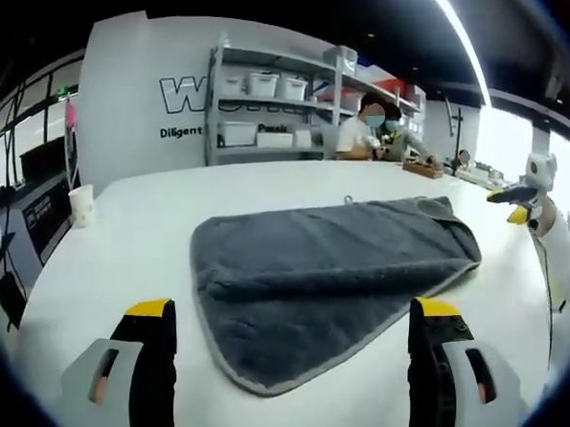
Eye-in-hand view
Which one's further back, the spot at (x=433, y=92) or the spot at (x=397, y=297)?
The spot at (x=433, y=92) is further away.
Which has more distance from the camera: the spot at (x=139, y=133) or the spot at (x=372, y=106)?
the spot at (x=139, y=133)
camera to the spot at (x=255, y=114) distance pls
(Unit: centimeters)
247 centimetres.
